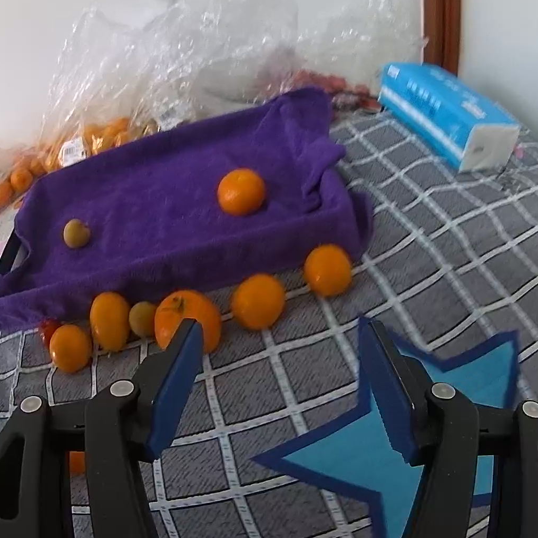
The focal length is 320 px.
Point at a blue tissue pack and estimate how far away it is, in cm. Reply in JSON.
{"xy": [466, 128], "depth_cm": 24.3}
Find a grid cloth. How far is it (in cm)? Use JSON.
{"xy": [466, 258], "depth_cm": 20.9}
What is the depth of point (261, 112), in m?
0.35
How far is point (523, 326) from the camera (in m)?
0.16
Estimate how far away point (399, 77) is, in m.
0.31
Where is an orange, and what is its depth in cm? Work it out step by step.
Location: (326, 266)
Endpoints: (327, 244), (327, 296)
Size in pixels = 296 - 244 = 52 px
True size: about 3.3 cm
Distance = focal length * true size / size in pixels = 320 * 3.3 / 52 = 20.3 cm
